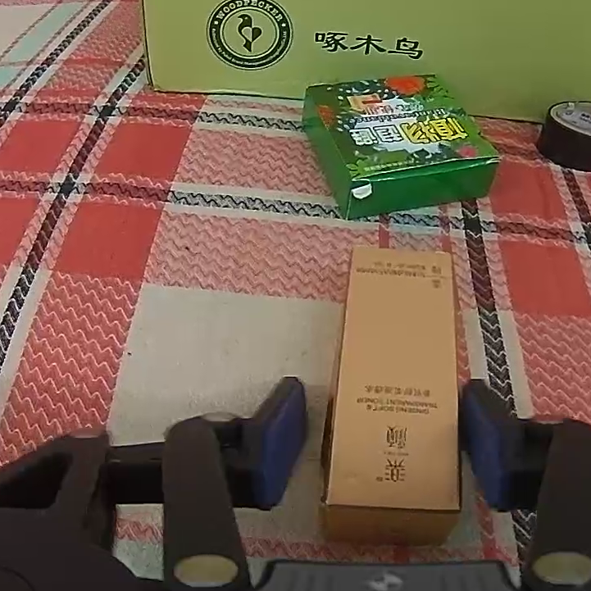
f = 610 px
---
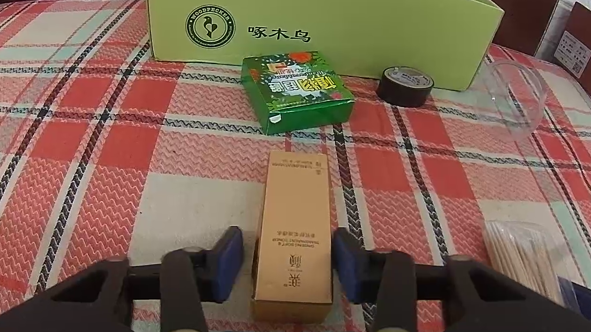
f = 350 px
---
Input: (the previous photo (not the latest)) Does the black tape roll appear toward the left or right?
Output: Right
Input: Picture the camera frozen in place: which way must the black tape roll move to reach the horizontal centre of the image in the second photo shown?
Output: Left
